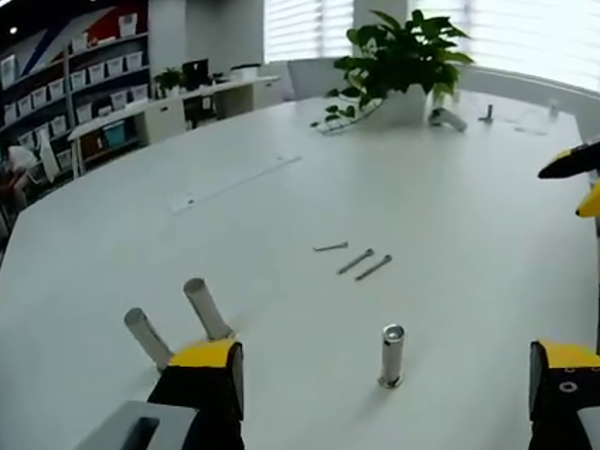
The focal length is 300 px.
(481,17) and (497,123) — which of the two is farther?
(481,17)

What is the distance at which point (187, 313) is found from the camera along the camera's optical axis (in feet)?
0.94

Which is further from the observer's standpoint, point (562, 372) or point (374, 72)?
point (374, 72)

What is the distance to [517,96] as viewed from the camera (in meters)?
1.68

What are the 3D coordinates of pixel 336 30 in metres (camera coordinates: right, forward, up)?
(0.274, 2.849, 2.164)

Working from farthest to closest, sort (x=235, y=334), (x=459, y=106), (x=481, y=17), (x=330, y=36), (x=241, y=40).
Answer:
(x=241, y=40) → (x=330, y=36) → (x=481, y=17) → (x=459, y=106) → (x=235, y=334)

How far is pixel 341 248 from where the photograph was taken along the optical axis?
347 millimetres

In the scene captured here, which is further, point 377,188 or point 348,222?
point 377,188

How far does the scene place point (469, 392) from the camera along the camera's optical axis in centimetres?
17.2

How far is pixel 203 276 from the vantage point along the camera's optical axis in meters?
0.33

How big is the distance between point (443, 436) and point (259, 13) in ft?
16.18

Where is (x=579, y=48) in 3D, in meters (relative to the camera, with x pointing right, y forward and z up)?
(1.854, 1.130, 1.285)

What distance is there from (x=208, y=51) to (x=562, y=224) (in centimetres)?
599.8

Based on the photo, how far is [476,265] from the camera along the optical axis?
28.6 centimetres

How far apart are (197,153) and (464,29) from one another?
2310 millimetres

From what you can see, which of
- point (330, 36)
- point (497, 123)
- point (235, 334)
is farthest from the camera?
point (330, 36)

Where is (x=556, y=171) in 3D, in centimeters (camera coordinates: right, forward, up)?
(26.0, 22.3, 5.5)

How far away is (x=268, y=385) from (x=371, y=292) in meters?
0.13

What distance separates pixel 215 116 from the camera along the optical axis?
383.5 centimetres

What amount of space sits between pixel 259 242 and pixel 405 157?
0.37 metres

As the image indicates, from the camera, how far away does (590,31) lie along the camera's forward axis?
991 millimetres

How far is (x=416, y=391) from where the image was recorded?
0.18 m

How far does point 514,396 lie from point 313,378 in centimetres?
15.6
